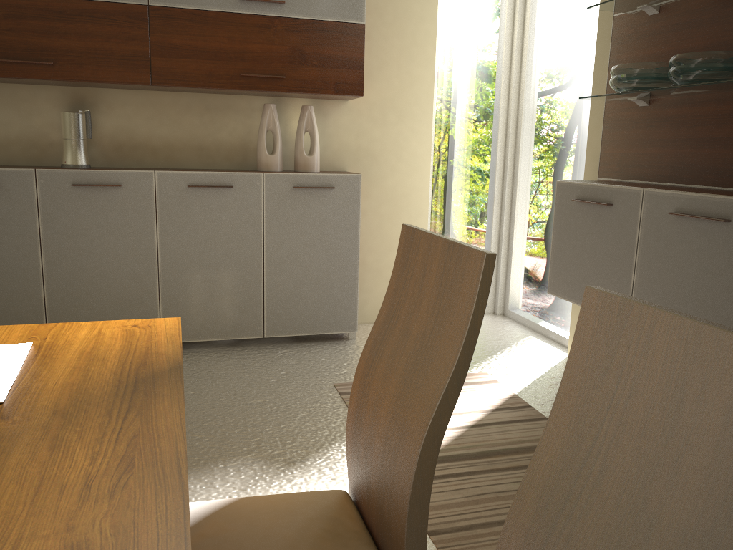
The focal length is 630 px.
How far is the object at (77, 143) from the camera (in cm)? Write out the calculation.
Opposite edges: (78, 110), (78, 168)
Actual size: about 31.0 cm
Apparent size = 168 - 110 = 58 px
Depth = focal length * actual size / apparent size = 630 * 31.0 / 58 = 336.7 cm
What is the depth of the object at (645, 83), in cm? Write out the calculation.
Opposite edges: (609, 85), (673, 83)
Actual size: about 27.8 cm
Apparent size = sqrt((673 - 609)^2 + (85 - 83)^2) = 64 px
Depth = focal length * actual size / apparent size = 630 * 27.8 / 64 = 273.7 cm
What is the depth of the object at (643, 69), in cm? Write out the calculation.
Opposite edges: (610, 71), (669, 69)
Actual size: about 25.6 cm
Apparent size = sqrt((669 - 610)^2 + (71 - 69)^2) = 59 px
Depth = focal length * actual size / apparent size = 630 * 25.6 / 59 = 273.4 cm
